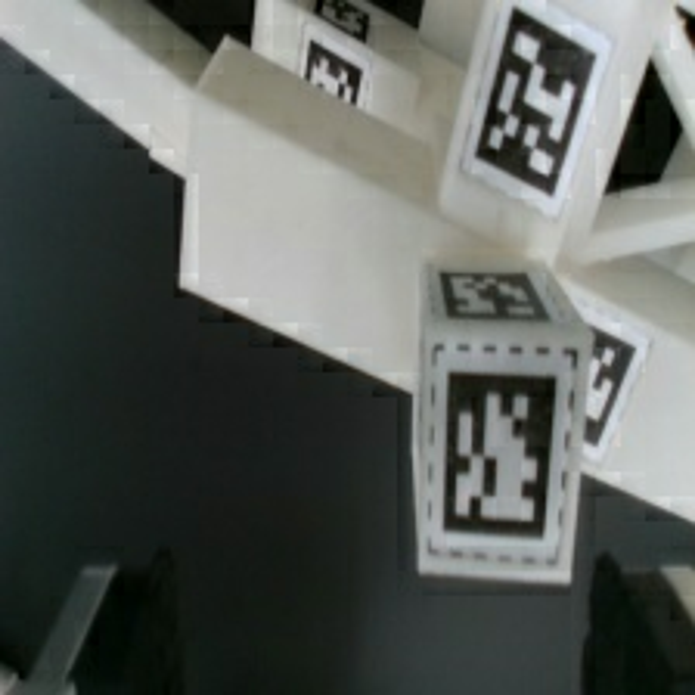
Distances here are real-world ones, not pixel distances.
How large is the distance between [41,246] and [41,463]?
0.255 feet

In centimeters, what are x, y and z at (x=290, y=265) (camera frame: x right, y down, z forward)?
(-1.6, -1.1, 12.8)

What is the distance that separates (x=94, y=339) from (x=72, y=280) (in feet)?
0.065

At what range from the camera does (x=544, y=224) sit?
123 mm

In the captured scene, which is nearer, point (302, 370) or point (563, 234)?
point (563, 234)

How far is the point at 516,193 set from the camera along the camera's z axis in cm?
12.2

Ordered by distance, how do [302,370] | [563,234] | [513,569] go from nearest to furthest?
1. [513,569]
2. [563,234]
3. [302,370]

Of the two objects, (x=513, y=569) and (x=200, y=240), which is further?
(x=200, y=240)

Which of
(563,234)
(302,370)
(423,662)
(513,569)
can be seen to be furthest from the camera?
(423,662)

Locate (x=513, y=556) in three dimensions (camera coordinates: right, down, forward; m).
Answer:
(0.034, 0.025, 0.104)

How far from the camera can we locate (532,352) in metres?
0.094

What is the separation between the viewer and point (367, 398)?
9.95 inches

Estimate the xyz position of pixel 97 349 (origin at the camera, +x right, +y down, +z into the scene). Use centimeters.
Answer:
(-13.3, 0.2, 25.7)

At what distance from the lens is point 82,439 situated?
0.273 meters

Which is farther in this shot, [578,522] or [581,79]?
[578,522]

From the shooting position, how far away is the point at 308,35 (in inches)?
7.15

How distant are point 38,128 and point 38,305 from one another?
0.054m

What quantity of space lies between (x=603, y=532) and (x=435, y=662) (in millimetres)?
105

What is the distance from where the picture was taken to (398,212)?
0.402 feet

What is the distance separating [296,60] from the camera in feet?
0.603

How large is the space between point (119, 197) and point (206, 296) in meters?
0.128

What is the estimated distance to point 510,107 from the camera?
11.5cm
